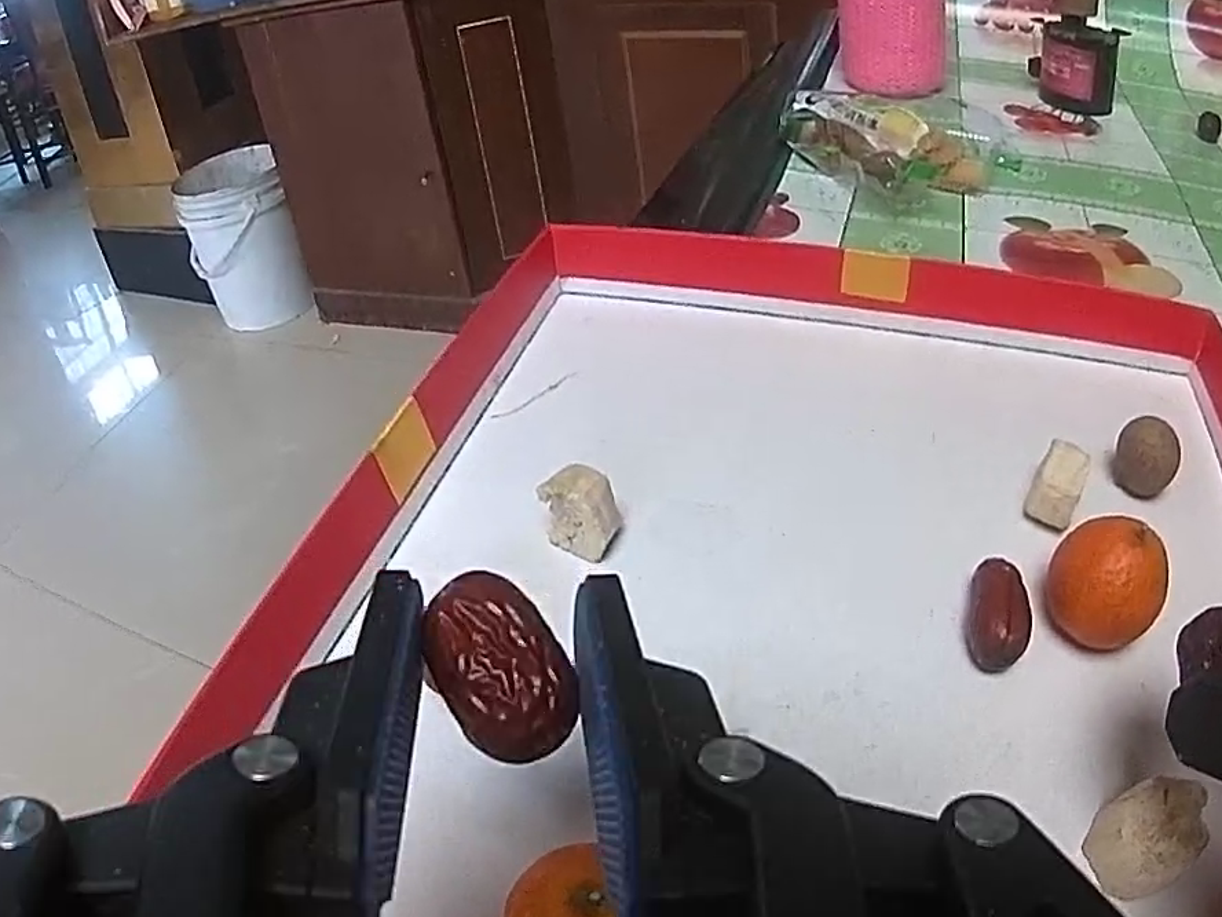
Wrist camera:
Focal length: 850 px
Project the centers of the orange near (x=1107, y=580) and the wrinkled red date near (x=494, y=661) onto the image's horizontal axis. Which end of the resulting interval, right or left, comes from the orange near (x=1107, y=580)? right
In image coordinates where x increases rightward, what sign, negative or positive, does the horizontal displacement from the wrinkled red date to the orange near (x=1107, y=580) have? positive
